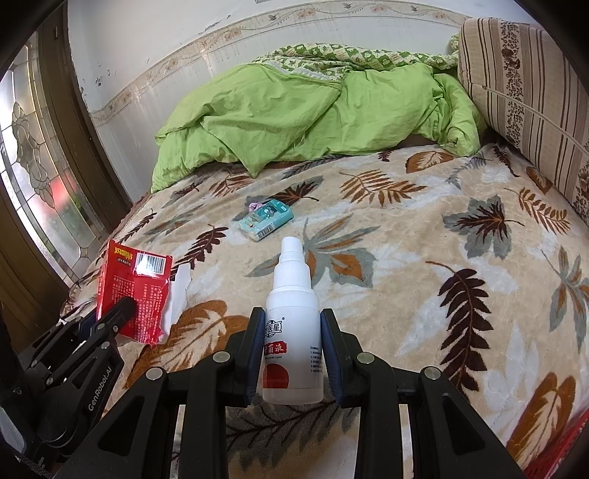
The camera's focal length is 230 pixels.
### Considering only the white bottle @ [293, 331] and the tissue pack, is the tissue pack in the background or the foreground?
the background

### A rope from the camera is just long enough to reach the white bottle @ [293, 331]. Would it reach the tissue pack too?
no

